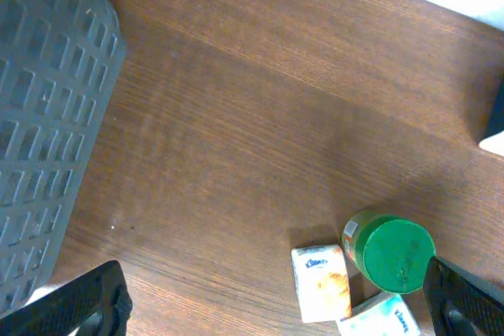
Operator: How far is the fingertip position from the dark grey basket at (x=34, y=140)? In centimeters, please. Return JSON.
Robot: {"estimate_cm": 24.0}
